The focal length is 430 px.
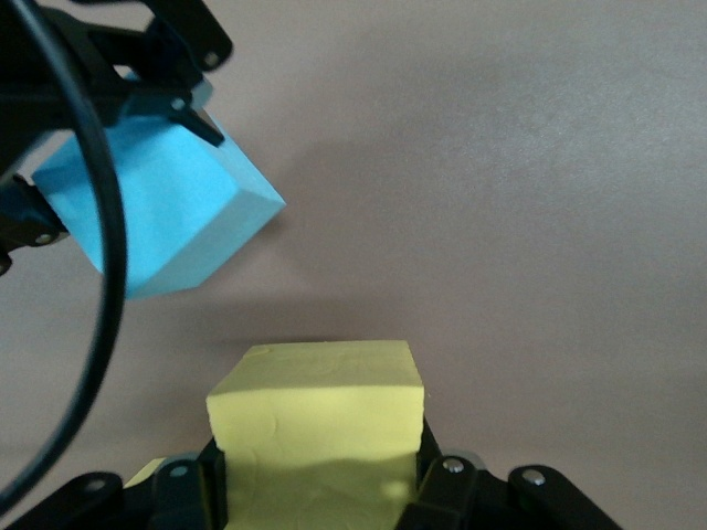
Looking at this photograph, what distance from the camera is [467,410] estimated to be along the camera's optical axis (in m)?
0.26

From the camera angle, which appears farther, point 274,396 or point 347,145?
point 347,145

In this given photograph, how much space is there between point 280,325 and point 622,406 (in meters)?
0.21

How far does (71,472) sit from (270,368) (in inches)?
10.27

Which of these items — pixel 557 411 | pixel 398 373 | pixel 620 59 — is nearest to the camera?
pixel 398 373

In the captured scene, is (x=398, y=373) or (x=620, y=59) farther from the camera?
(x=620, y=59)

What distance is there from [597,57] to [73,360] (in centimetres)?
37.5

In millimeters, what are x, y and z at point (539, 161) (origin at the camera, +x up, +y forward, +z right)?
(59, 238, 103)

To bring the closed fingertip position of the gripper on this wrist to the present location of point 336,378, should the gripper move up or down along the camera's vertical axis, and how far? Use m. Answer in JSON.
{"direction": "up", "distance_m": 0.026}

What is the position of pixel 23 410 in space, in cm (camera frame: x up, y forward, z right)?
(-10.2, 30.0, -23.5)

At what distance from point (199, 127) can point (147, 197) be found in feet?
0.11

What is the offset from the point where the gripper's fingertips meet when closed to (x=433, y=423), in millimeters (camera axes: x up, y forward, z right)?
(-37, 98, 58)

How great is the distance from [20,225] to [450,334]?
0.21m

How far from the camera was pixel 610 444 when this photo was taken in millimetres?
250

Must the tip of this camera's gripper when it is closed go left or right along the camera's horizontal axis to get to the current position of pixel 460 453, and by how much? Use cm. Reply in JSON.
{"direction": "right", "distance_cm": 4.0}

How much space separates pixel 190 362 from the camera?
278mm

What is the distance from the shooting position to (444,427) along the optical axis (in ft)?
0.86

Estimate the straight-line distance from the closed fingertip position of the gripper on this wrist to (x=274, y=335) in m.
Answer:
0.11

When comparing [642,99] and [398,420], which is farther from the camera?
[642,99]

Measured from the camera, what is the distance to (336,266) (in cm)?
25.9

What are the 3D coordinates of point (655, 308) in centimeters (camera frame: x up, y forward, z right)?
(-2.4, 23.9, 16.9)

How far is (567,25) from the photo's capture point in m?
0.23

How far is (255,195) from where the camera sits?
170mm

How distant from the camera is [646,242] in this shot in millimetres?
236

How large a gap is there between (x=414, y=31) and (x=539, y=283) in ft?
0.53

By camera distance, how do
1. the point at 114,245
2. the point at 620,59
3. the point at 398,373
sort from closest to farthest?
the point at 114,245 < the point at 398,373 < the point at 620,59

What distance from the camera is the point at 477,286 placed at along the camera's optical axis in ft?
0.82
